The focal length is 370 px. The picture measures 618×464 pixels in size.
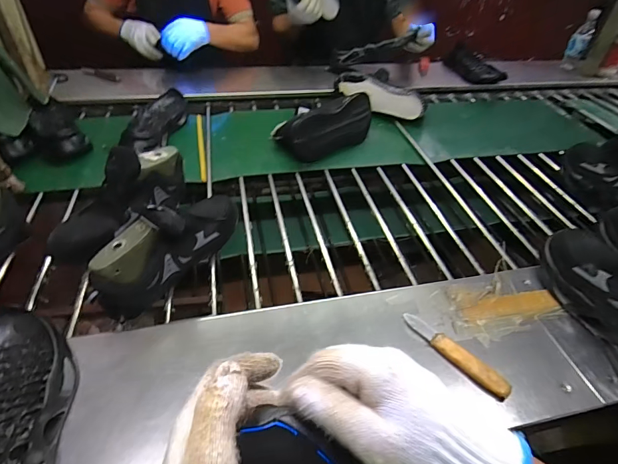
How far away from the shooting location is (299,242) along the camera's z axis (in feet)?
3.90

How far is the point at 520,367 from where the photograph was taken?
0.53 metres

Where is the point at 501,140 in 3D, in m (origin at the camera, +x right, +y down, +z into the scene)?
(0.569, -0.270, 1.108)

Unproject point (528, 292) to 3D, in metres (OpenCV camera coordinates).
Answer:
(0.366, 0.100, 0.625)

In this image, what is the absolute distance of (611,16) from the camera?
4.275 feet

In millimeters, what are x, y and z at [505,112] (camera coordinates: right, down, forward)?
(667, -408, 1273)

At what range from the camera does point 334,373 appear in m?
0.26

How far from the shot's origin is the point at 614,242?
67.9 cm

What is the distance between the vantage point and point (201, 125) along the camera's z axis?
3.543 feet

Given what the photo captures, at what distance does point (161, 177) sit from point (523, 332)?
0.69 metres

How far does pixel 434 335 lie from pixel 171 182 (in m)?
0.57

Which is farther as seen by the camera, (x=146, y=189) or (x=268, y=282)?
(x=268, y=282)

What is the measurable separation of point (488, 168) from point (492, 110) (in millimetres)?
409

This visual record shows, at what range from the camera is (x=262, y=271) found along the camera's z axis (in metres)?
1.12

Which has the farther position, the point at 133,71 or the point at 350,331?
the point at 133,71

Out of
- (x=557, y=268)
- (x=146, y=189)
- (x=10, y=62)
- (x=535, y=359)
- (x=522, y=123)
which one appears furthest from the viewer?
(x=522, y=123)

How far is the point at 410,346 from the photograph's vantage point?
553mm

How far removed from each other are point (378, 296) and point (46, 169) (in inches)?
32.57

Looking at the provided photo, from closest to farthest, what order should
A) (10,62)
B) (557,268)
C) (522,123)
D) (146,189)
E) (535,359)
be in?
1. (535,359)
2. (557,268)
3. (146,189)
4. (10,62)
5. (522,123)

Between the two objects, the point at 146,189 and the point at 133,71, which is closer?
the point at 146,189

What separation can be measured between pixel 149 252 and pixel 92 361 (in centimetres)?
16.2

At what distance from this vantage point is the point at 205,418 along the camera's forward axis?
0.779 feet

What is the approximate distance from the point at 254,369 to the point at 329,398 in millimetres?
75
